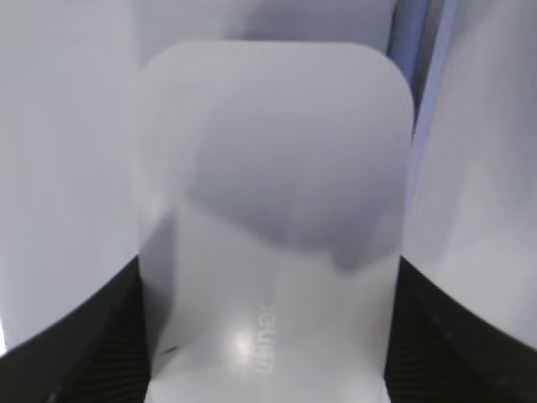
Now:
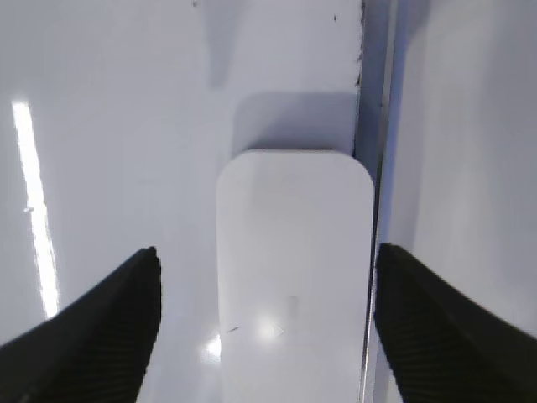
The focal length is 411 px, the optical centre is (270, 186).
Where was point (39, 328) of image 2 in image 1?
on the gripper
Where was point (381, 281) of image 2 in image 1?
on the gripper
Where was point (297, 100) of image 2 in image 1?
out of view
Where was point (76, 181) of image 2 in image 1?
out of view
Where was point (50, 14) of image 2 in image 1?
out of view
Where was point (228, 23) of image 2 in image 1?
out of view
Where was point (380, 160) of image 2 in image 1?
[430, 31]
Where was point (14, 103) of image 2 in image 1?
out of view
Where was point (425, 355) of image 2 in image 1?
on the gripper
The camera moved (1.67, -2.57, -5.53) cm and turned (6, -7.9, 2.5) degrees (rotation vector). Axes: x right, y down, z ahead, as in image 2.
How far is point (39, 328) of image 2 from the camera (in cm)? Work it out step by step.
Match in image 1: it moves with the camera, so can't triangulate
Depth by eye ≈ 7.9 cm
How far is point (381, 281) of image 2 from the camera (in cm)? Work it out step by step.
Match in image 1: it moves with the camera, so can't triangulate
Depth by eye ≈ 11.3 cm
